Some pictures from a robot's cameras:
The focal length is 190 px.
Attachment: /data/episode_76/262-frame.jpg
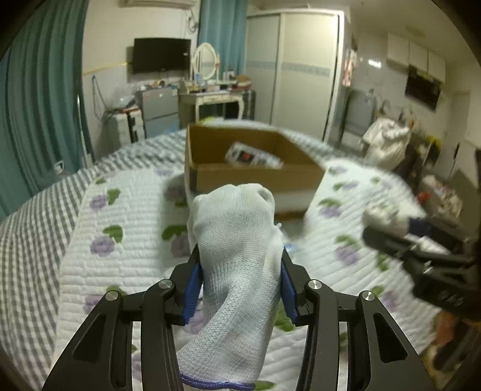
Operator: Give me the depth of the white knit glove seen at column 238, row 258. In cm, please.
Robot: 9.3 cm
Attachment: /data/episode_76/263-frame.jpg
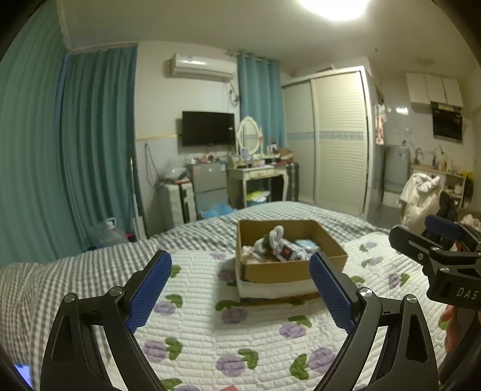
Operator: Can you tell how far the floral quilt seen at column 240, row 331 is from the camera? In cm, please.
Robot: 26.8 cm
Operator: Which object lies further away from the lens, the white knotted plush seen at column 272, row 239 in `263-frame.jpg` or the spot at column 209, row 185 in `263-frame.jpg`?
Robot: The spot at column 209, row 185 in `263-frame.jpg`
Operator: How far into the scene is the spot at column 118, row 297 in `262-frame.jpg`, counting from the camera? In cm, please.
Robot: 6.0 cm
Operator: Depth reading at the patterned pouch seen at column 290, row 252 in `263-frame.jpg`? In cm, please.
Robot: 36.3 cm
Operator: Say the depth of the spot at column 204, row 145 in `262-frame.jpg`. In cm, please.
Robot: 36.6 cm
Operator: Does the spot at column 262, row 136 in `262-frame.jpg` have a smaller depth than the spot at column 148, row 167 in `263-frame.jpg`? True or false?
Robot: True
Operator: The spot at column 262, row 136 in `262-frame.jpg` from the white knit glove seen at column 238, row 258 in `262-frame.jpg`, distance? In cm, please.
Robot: 35.8 cm
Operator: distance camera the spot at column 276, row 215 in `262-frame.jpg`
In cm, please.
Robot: 30.2 cm
